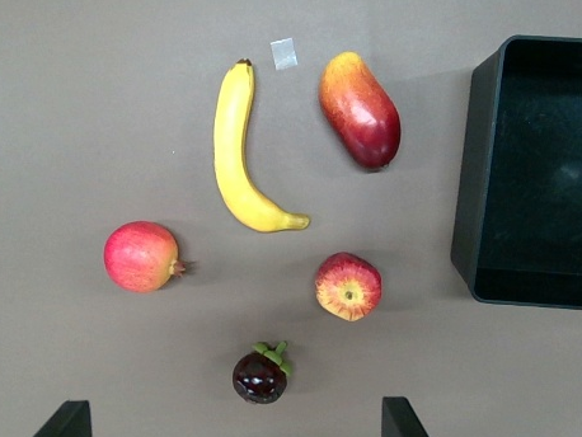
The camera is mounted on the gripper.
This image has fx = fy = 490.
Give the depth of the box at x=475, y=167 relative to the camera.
approx. 48.6 centimeters
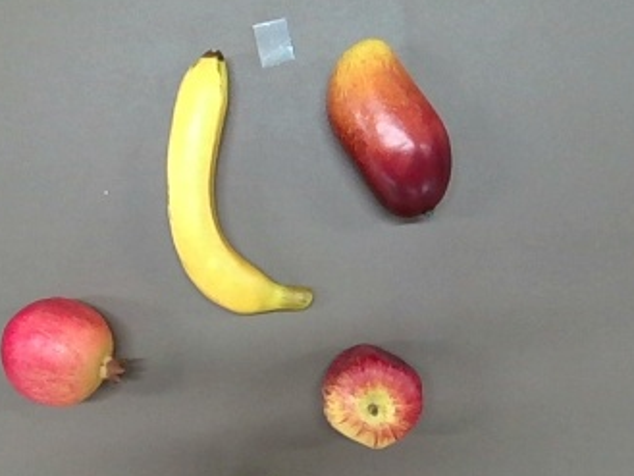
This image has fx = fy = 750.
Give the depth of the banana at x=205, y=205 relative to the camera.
approx. 52.8 centimeters
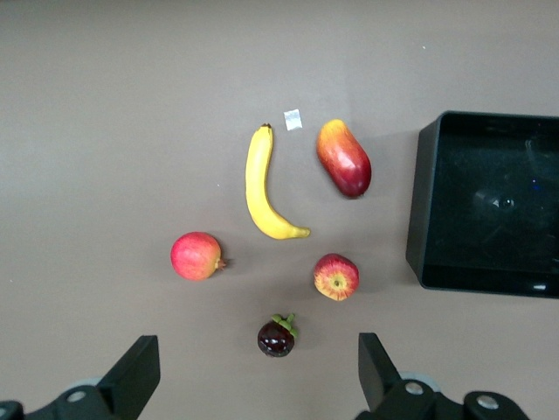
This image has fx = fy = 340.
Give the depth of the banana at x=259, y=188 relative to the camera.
approx. 53.8 centimeters
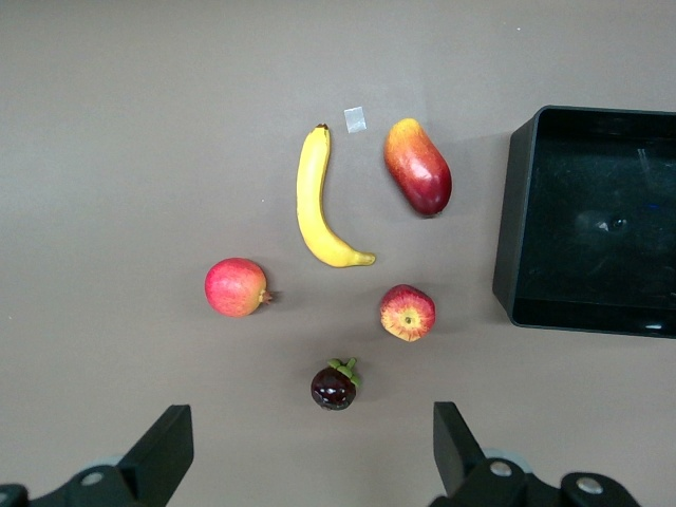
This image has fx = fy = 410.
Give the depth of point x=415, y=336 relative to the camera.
approx. 51.0 centimeters
